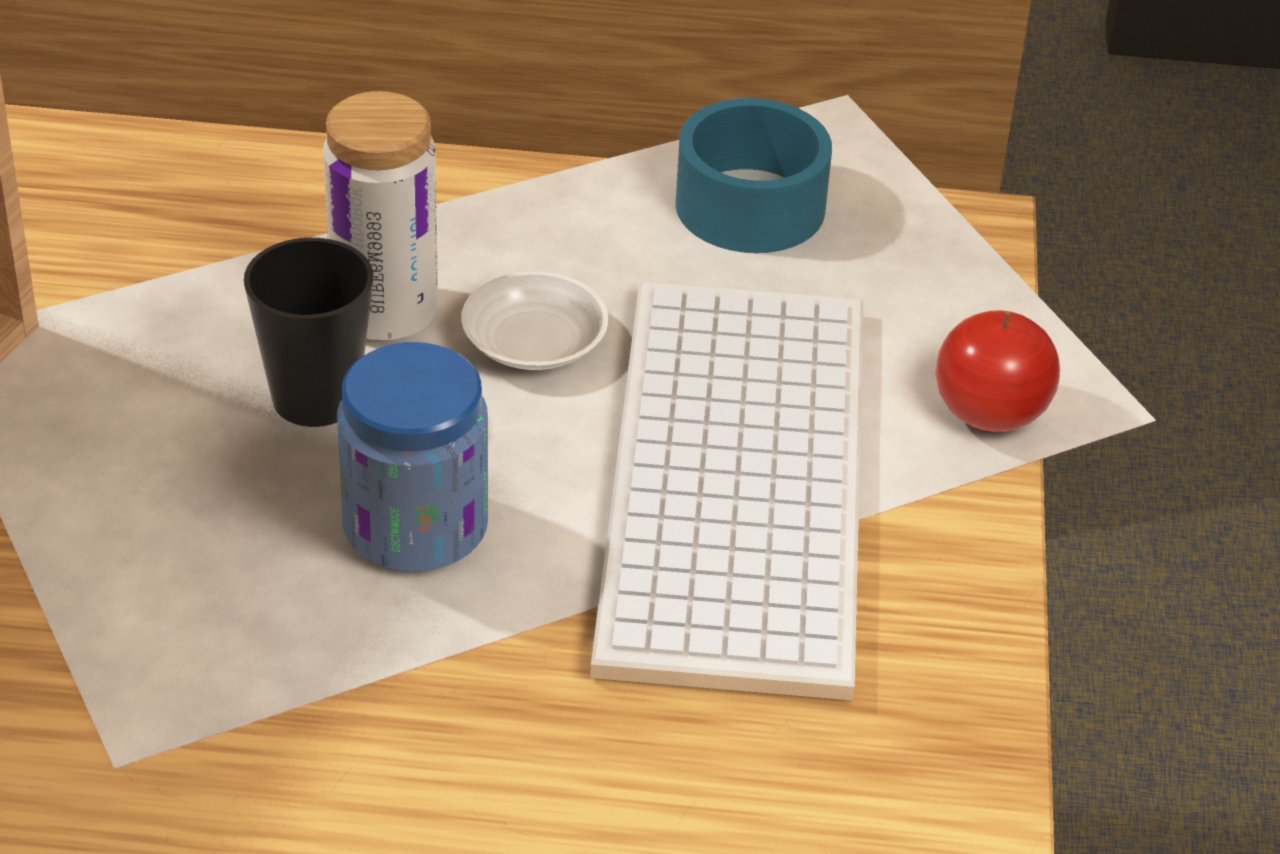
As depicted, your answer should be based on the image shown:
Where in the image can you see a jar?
[386, 204]

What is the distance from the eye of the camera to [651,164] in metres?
1.60

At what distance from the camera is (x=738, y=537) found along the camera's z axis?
1.33 meters

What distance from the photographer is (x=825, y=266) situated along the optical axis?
1.53 metres

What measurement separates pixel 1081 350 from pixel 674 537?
298 millimetres

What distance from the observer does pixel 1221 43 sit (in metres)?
2.81

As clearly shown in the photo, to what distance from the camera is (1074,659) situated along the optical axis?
7.085 ft

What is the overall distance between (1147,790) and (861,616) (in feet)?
2.68

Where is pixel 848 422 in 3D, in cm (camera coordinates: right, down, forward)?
(11.4, -0.2, 140.8)

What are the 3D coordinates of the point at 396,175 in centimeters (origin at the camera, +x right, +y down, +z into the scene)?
(-13.1, -13.5, 138.4)

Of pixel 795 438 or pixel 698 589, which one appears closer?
pixel 698 589

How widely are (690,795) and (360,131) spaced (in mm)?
407

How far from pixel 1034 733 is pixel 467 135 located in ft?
2.88

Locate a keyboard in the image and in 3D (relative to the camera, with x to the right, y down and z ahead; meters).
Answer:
(736, 495), at (0.051, 0.036, 1.362)

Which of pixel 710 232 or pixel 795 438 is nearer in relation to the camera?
pixel 795 438

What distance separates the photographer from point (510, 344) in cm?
146.1

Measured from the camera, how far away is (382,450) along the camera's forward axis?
4.180ft

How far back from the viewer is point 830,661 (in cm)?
127.2

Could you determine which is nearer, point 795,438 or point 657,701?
point 657,701
